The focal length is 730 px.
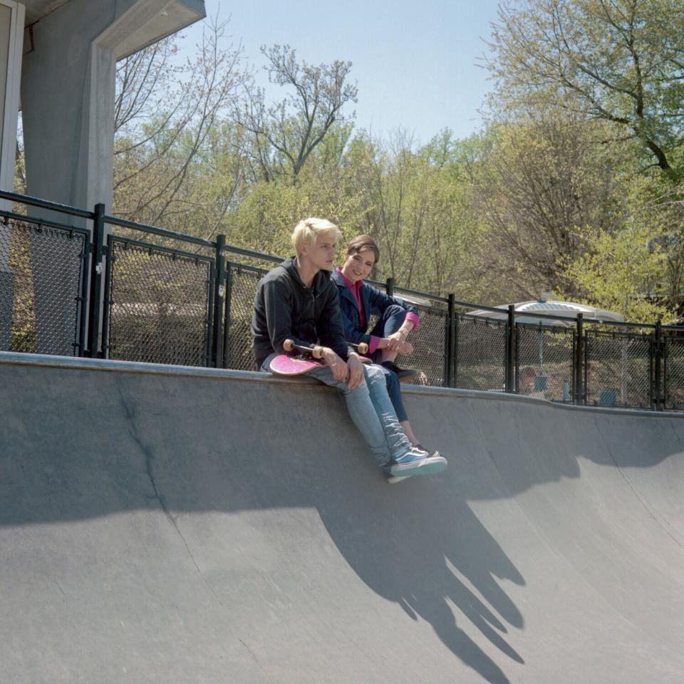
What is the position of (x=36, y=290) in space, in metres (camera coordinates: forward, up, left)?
(5.39, 0.38, 2.26)

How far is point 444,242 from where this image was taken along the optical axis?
3089 cm

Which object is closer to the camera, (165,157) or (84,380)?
(84,380)

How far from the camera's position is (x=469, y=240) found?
31922 mm

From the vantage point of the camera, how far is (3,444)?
9.64 feet

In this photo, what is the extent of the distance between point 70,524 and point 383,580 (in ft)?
5.74

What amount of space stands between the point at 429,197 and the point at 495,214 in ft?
10.3

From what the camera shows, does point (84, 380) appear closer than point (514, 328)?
Yes

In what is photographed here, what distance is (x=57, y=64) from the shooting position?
8.64 metres

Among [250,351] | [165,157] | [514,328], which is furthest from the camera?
[165,157]

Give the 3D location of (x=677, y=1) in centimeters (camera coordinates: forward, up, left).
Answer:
(2444, 1145, -1126)

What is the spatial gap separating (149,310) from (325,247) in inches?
88.2

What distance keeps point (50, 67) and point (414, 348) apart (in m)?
5.51

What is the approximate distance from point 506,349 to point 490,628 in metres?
6.63

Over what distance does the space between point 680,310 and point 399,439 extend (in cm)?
2364

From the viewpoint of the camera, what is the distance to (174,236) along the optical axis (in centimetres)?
584

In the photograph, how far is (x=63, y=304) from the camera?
17.8 ft

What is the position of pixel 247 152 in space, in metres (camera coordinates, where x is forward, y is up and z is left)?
(26.33, 6.87, 3.41)

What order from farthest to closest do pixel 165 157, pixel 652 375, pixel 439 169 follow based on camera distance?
pixel 439 169 > pixel 165 157 > pixel 652 375

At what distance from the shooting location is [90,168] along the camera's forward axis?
27.5 ft

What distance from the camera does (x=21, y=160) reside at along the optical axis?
18.6 metres

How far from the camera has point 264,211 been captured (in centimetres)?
2955
